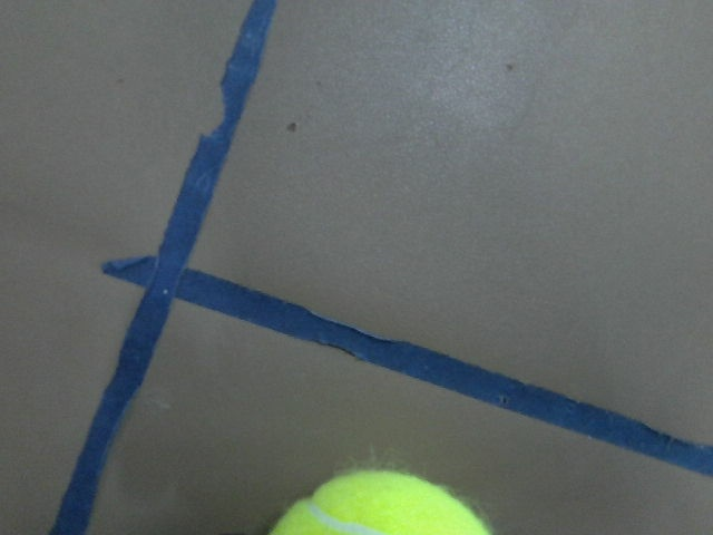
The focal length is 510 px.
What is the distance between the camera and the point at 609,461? About 0.166 metres.
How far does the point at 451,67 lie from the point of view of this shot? About 0.167 metres.
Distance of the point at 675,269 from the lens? About 0.170 metres.
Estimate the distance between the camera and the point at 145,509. About 0.154 metres.
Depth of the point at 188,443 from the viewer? About 0.156 metres.
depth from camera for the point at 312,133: About 0.163 metres.
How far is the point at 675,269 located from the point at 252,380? About 0.142 metres.
